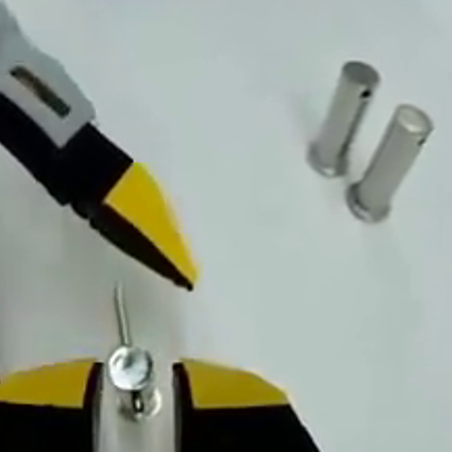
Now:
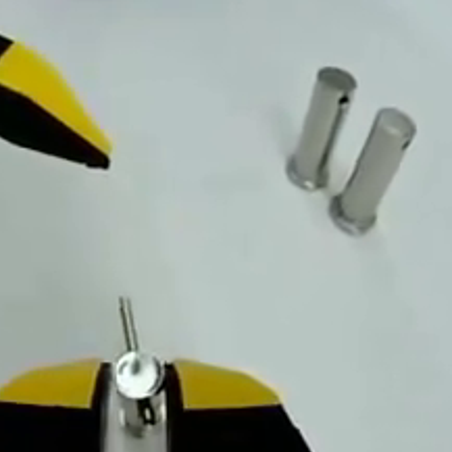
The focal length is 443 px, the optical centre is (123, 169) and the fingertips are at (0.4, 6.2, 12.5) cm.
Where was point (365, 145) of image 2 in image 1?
[383, 138]
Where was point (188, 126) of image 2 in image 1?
[214, 109]
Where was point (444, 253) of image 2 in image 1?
out of view
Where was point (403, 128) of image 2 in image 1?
[420, 125]
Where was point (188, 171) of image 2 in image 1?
[212, 154]
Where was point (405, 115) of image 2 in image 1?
[423, 113]
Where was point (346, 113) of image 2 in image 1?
[368, 106]
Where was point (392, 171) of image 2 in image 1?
[408, 165]
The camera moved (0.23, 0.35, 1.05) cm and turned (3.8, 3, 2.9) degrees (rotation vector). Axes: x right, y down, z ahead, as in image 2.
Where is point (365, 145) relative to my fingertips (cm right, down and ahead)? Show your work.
Match in image 1: (383, 138)
Lens distortion: too large to triangulate
Estimated depth: about 17.6 cm
Right of the camera: about 10.7 cm
Down from the camera: about -1.1 cm
From the fingertips = (right, down, depth) - fingertips = (10.7, -1.1, 17.6) - (0.4, 6.2, 12.5) = (10.3, -7.3, 5.1) cm
Would closing now pinch that exact spot? no
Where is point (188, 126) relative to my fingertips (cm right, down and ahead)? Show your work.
Match in image 1: (214, 109)
Lens distortion: small
Without the rotation = (214, 109) rotated by (-3.8, -3, -2.9) degrees = (187, 135)
Disparity in y = 135 - 126 = 9 px, too small to triangulate
Estimated depth: about 25.9 cm
Right of the camera = (x - centre x) * depth / focal length = (188 - 123) * 25.9 / 443 = 3.8 cm
Down from the camera = (y - centre y) * depth / focal length = (126 - 169) * 25.9 / 443 = -2.5 cm
From the fingertips = (right, down, depth) - fingertips = (3.8, -2.5, 25.9) - (0.4, 6.2, 12.5) = (3.4, -8.7, 13.4) cm
Would closing now pinch that exact spot? no
